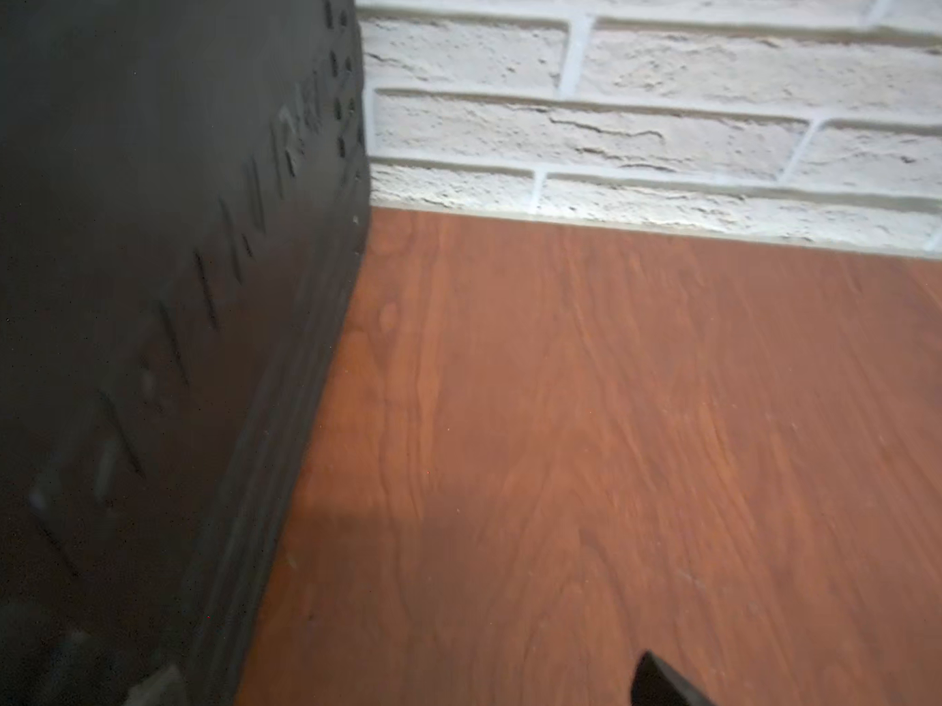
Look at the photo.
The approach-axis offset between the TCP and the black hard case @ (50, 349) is 1.0 centimetres.
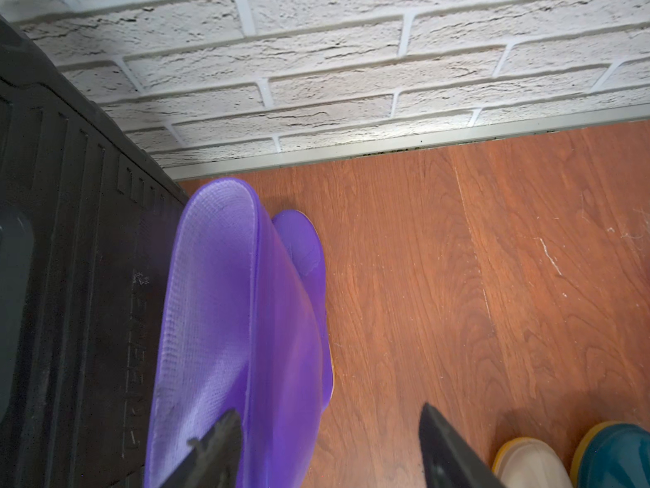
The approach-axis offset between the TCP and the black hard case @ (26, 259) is 9.2 centimetres.
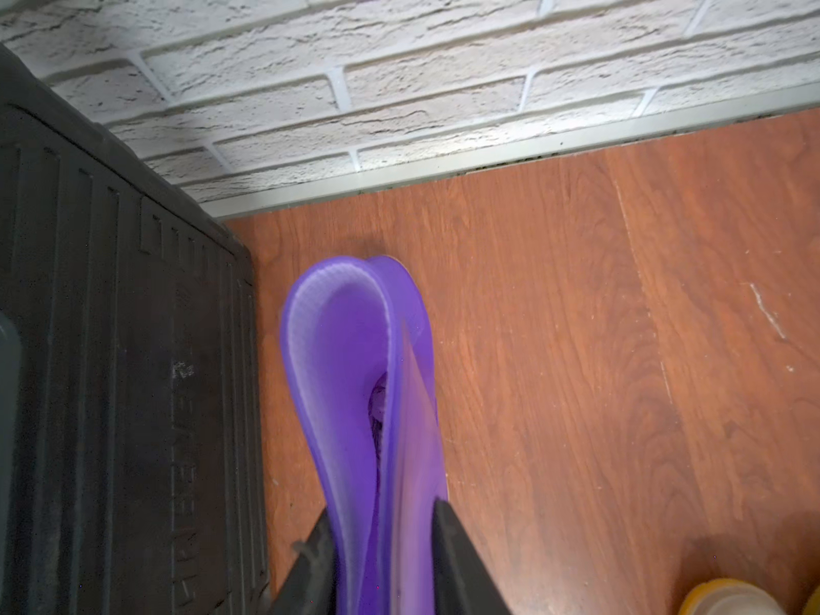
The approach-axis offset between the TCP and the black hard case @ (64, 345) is 8.0 centimetres.
